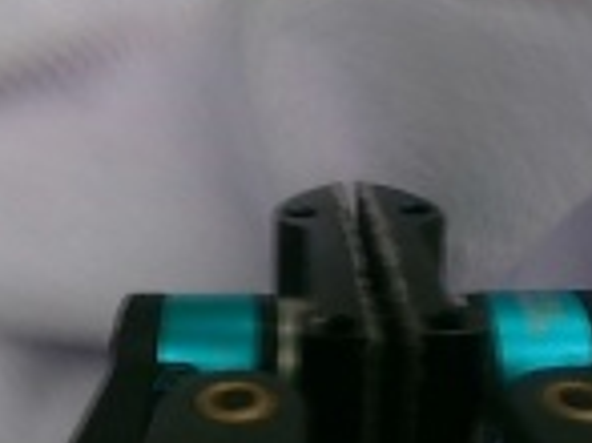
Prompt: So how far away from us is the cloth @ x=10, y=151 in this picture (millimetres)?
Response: 180 mm

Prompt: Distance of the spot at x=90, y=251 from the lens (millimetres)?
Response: 166 mm

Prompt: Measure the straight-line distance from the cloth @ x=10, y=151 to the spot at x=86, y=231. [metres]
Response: 0.028 m

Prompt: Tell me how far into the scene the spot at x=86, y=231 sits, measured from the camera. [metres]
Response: 0.168 m

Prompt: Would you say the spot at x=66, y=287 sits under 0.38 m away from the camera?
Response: yes

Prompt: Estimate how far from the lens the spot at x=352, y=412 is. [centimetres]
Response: 8.1 cm

